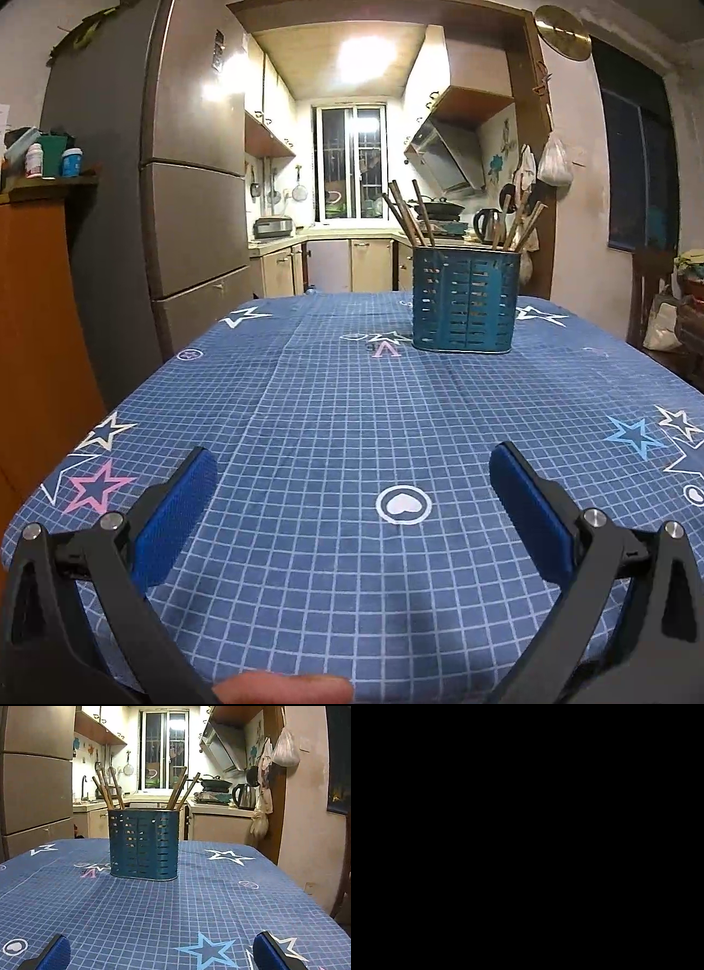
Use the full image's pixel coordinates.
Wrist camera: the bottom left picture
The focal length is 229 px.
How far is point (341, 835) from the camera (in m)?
1.29
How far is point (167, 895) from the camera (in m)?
0.40
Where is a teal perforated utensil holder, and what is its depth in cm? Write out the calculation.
Position in the image: (144, 844)
Edges: (109, 844), (178, 844)
Apparent size = 178 - 109 = 69 px
Real size: about 14.5 cm
Depth = focal length * real size / apparent size = 229 * 14.5 / 69 = 48.1 cm
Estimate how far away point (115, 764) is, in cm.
331.5
